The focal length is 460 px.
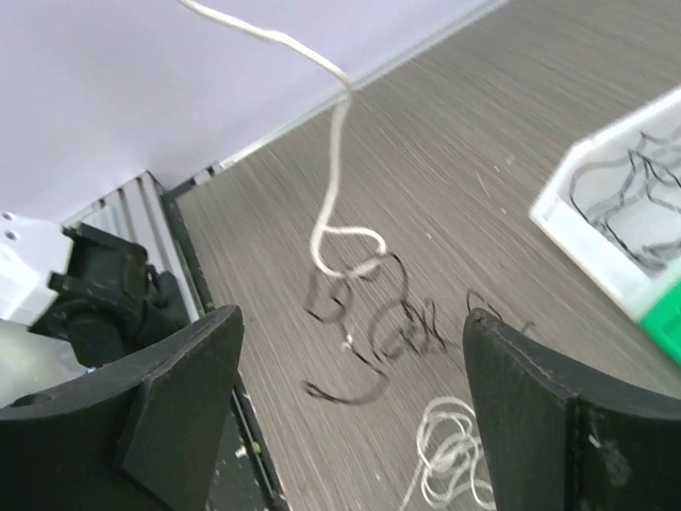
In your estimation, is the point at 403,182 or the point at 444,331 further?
the point at 403,182

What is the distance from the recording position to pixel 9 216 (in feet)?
1.061

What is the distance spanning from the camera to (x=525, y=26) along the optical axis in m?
0.583

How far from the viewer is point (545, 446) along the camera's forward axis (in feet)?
0.273

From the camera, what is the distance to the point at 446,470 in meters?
0.316

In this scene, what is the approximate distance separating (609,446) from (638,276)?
11.62 inches

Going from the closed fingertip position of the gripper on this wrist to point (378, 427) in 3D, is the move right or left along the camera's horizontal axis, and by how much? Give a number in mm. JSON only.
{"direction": "right", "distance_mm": 26}

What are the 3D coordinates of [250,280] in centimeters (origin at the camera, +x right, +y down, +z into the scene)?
(-9.2, 2.6, 48.1)

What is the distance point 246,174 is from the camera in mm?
590

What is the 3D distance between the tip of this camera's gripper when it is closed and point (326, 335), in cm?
26.8

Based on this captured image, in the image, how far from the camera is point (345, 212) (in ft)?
1.617

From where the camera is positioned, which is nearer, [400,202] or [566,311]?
[566,311]

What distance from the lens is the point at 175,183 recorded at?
2.258ft

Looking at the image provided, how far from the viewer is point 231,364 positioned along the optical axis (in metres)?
0.140

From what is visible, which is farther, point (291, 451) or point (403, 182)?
point (403, 182)

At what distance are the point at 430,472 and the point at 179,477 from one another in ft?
0.858

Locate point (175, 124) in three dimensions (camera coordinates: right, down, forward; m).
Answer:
(-0.224, -0.179, 0.636)

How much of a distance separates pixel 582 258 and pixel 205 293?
362mm

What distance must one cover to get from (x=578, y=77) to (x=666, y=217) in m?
0.217

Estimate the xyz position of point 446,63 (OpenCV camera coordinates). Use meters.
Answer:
(0.137, -0.248, 0.590)

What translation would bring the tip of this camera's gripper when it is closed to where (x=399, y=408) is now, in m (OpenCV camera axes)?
(0.043, 0.098, 0.203)

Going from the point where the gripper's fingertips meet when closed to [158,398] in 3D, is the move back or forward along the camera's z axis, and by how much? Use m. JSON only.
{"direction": "back", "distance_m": 0.060}

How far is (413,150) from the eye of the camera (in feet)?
1.690

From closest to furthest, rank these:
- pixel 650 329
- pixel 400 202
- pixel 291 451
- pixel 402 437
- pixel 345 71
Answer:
pixel 650 329
pixel 402 437
pixel 291 451
pixel 400 202
pixel 345 71

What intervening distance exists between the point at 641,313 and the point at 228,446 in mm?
327

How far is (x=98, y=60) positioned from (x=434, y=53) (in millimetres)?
416

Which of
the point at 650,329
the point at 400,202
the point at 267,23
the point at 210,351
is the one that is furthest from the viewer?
the point at 267,23
